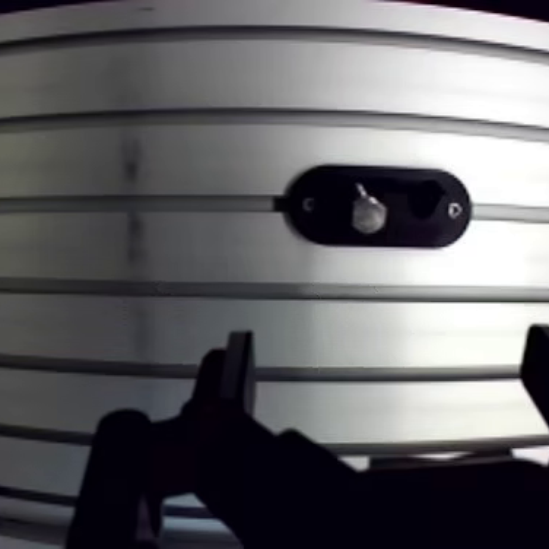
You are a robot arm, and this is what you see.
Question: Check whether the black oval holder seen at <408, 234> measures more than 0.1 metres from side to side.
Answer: no

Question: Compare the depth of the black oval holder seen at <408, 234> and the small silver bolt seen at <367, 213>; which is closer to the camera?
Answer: small silver bolt

